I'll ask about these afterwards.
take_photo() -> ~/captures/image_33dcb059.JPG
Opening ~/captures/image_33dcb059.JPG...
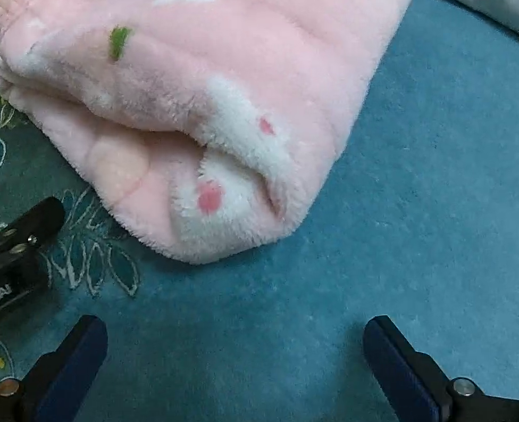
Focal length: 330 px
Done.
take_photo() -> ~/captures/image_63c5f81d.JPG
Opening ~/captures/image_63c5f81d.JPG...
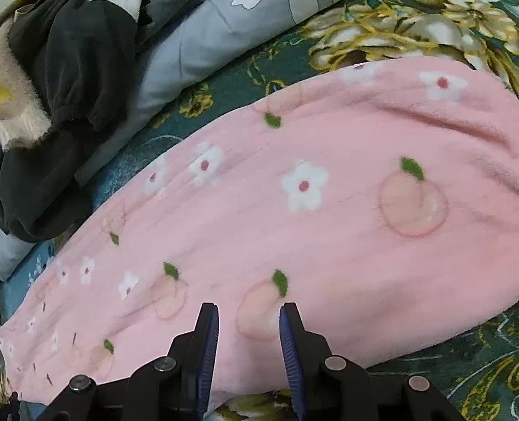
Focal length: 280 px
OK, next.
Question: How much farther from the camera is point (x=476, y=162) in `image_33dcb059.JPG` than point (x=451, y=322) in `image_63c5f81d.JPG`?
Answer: 3.0 cm

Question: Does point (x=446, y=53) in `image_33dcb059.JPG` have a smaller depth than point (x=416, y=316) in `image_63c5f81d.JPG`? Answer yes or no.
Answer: no

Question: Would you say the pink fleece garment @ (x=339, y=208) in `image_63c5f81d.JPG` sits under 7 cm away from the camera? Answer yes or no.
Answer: no

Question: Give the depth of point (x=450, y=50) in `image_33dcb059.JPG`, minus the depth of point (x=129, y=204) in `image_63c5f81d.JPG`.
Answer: -7.3 cm

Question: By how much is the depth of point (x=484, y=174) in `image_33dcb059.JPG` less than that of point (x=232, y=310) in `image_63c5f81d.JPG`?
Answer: 3.3 cm

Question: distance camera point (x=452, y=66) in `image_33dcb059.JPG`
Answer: 18.2 cm

